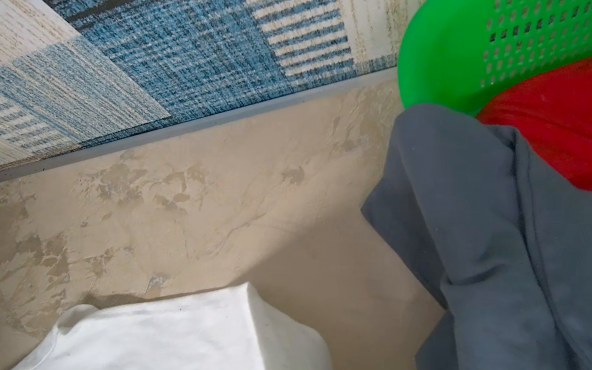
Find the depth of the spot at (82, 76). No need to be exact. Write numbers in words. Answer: Thirty-six centimetres.
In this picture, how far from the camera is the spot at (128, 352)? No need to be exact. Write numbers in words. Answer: Thirty-two centimetres.
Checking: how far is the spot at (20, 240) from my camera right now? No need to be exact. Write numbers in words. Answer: Forty-two centimetres.
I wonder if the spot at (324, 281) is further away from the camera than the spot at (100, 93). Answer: Nope.
